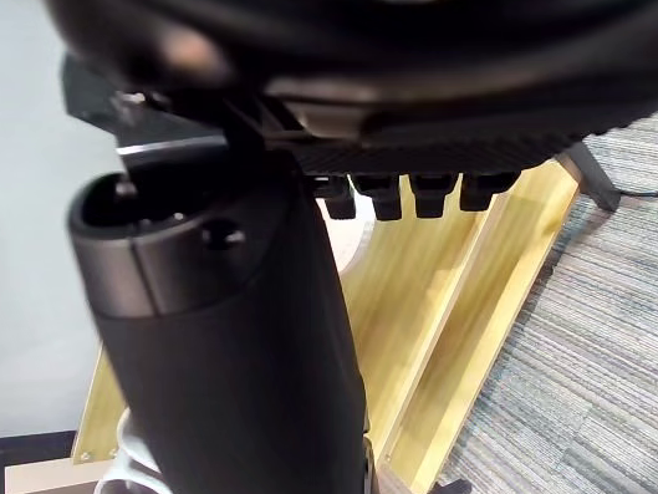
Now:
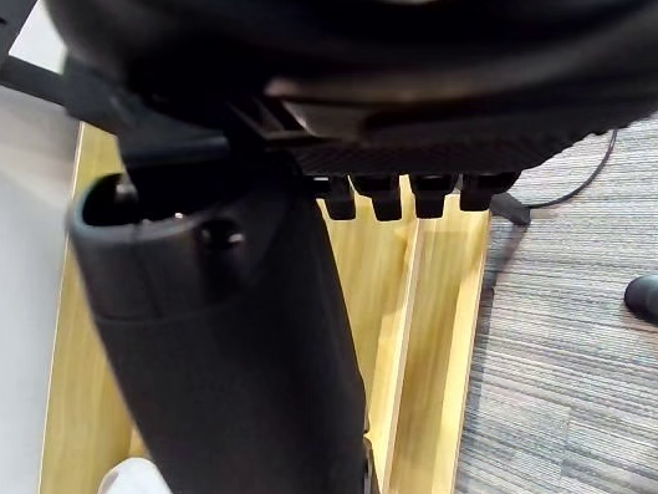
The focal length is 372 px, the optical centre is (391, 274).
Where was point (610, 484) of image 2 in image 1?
[606, 484]
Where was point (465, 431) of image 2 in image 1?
[481, 395]
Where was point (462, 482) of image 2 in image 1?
[463, 437]
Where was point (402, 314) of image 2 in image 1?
[458, 271]
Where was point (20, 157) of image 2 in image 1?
hidden
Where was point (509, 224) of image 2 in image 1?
[592, 206]
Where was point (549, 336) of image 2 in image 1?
[595, 331]
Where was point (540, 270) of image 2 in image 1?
[609, 263]
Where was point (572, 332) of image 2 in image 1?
[621, 335]
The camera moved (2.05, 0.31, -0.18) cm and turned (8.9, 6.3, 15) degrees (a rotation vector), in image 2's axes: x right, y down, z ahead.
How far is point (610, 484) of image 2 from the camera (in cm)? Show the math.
Match in image 1: (606, 484)
Lens distortion: small
With the camera's turn undone = (606, 484) rotated by (-8.9, -6.3, -15) degrees = (626, 488)
Disparity in x = 626 - 610 = 16 px
Pixels from centre = 626 - 391 = 235 px
Depth = (focal length · move right - pixels from centre · move ahead) / disparity = (372 · 2.05 - 235 · (-0.18)) / 16 = (762.6 - (-42.3)) / 16 = 804.9 / 16 = 50.3 cm
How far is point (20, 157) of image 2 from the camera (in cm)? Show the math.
Match in image 1: hidden, so can't triangulate
Depth ≈ 31.0 cm
